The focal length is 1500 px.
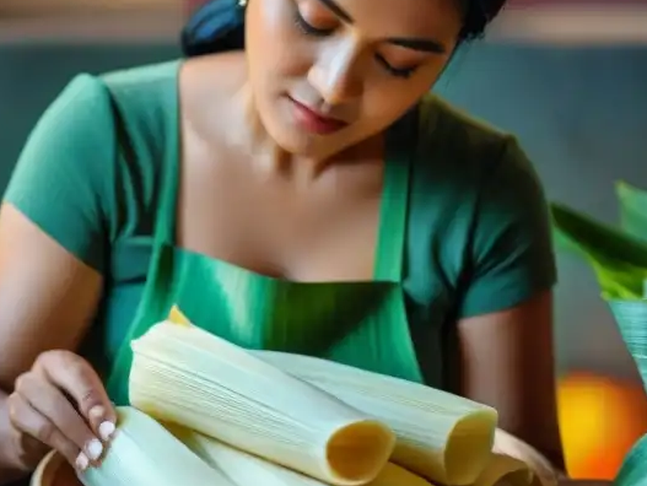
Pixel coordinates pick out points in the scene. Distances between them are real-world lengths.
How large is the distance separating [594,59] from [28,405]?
3.90ft

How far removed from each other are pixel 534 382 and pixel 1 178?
2.91 feet

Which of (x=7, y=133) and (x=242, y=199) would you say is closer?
(x=242, y=199)

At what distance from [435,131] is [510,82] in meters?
0.61

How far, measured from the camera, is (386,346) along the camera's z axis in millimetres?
1488

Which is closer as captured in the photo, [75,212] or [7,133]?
[75,212]

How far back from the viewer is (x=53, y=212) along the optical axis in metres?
1.49

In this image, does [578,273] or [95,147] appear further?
[578,273]

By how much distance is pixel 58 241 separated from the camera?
1.49 m

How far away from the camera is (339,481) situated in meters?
1.07

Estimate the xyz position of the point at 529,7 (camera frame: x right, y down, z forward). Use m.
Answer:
(0.31, -0.36, 2.30)

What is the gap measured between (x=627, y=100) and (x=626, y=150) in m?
0.08

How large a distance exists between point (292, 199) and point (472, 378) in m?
0.27

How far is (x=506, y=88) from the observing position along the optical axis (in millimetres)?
2141

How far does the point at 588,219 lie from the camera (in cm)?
134

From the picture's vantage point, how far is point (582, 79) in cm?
215

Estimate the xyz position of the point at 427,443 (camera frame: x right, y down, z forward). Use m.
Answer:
(0.08, 0.15, 1.11)

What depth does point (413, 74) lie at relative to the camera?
1.31 m

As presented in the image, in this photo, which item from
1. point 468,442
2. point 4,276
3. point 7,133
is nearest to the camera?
point 468,442

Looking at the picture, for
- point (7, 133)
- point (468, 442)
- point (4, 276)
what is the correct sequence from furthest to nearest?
1. point (7, 133)
2. point (4, 276)
3. point (468, 442)

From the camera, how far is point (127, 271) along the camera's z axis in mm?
1517

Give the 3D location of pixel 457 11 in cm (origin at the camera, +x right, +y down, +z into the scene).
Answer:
(12, -20, 132)

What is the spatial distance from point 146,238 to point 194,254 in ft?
0.20
